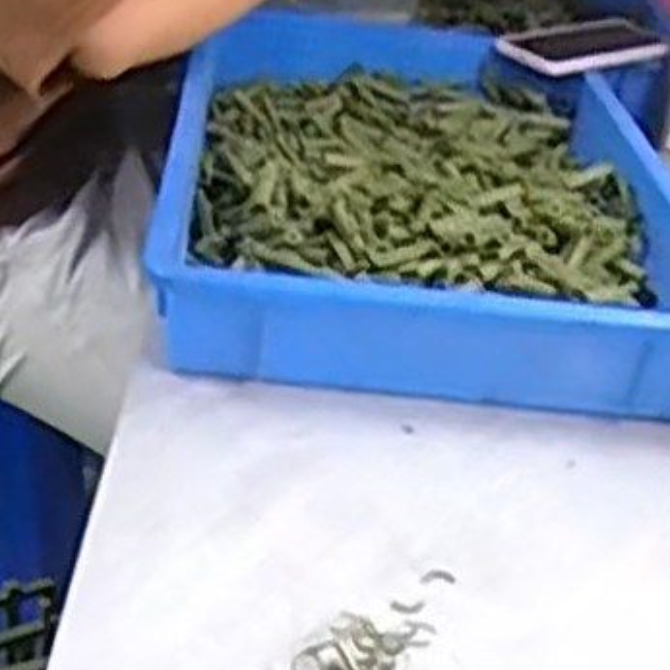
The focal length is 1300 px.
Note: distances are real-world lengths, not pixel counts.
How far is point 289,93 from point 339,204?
295mm

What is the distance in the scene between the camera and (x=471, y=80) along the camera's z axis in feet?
4.057

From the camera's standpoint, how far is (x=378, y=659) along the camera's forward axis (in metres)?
0.581

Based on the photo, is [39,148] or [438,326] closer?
[438,326]

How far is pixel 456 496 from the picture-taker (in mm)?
705

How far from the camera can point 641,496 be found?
28.97 inches

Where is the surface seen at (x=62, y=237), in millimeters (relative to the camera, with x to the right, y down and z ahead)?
(-248, -89, 1165)

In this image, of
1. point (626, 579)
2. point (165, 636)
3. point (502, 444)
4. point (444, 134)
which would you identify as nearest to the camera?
point (165, 636)

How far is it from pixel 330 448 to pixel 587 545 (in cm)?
14.7

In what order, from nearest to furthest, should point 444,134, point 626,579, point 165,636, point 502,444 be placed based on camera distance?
point 165,636 < point 626,579 < point 502,444 < point 444,134

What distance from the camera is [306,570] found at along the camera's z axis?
63.2 centimetres

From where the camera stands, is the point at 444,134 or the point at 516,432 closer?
the point at 516,432

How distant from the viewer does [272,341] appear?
2.508 feet

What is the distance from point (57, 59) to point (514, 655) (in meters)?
0.613

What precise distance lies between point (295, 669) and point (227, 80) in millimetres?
672

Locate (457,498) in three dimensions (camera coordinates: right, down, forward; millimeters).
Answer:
(65, 87, 704)

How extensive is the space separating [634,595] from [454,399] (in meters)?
0.184

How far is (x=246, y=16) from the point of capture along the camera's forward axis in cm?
110.7

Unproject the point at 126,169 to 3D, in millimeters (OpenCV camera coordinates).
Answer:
(-213, -169, 1308)

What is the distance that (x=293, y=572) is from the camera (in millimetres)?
629

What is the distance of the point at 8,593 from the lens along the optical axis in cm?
116.6

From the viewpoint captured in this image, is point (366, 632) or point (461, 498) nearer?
point (366, 632)

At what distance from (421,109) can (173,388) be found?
0.494 meters
